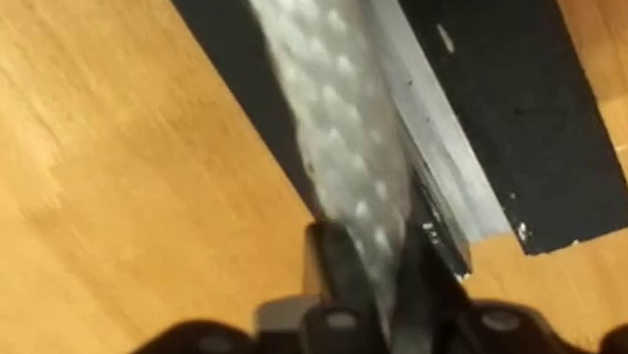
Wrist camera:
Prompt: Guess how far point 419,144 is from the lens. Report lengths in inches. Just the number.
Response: 8.0

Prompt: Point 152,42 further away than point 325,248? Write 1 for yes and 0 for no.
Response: 1

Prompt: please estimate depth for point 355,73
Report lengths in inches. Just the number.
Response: 5.6

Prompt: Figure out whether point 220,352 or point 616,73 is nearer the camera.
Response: point 220,352

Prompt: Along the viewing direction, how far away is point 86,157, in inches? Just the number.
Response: 11.2

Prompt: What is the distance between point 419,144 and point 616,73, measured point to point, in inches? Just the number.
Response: 3.3

